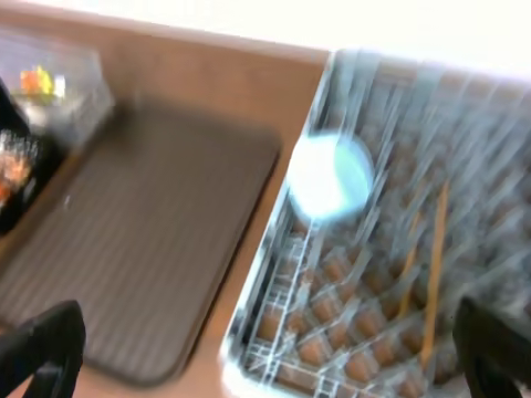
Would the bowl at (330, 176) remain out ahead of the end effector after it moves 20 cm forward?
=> Yes
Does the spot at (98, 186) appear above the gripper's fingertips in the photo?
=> Yes.
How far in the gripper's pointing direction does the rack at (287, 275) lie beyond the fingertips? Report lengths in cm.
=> 31.8 cm ahead.
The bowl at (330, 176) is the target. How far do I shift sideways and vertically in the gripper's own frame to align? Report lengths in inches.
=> It's 2.6 in right and 3.3 in down.
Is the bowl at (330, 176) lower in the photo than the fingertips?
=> No.
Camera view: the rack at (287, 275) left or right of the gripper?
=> Hmm, right.
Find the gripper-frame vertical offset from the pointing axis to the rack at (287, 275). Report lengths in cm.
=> It's 22.0 cm down.
